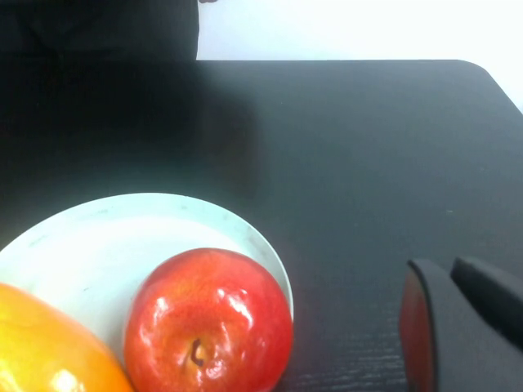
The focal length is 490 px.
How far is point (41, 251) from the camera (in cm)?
33.3
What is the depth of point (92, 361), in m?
0.232
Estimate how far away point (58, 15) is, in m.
0.550
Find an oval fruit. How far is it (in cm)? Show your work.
Position in the image: (209, 327)
Edges: (128, 320), (291, 320)
Size in the image = 291 - 128 = 163 px
True size ~ 8.3 cm
Distance = focal length * true size / size in the image = 490 * 8.3 / 163 = 25.0 cm
